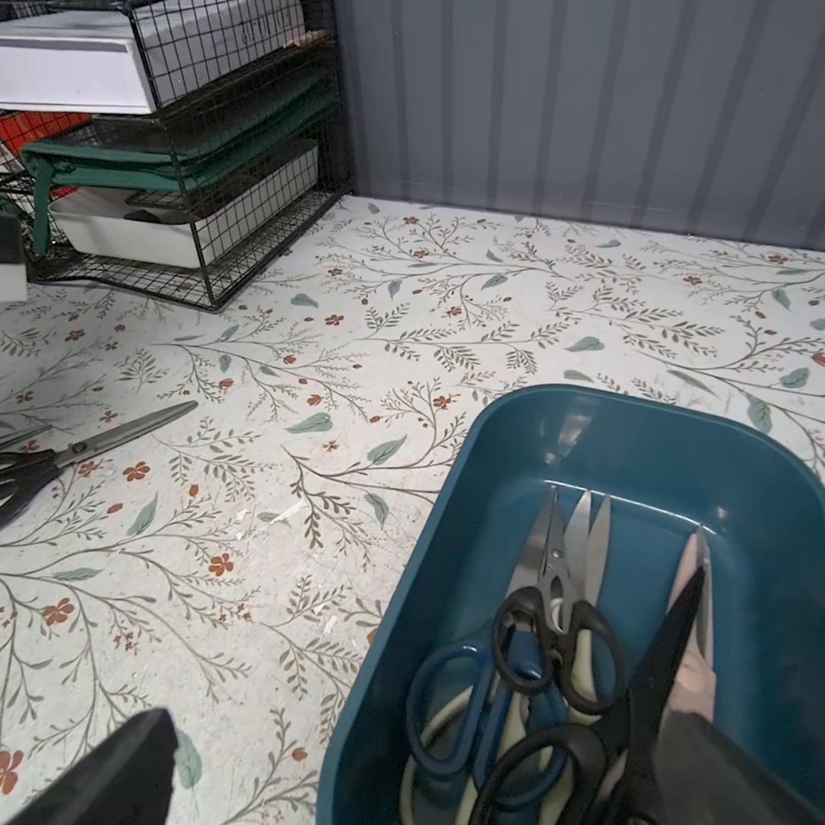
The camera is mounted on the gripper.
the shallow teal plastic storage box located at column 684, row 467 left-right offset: Right by 143 mm.
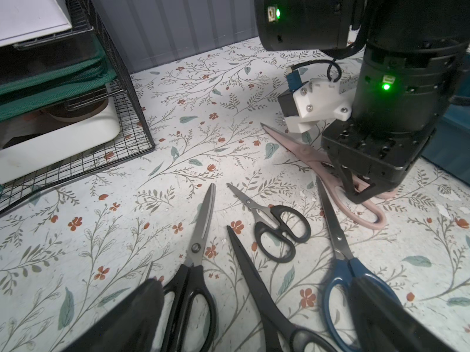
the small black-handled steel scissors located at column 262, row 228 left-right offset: Right by 10 mm.
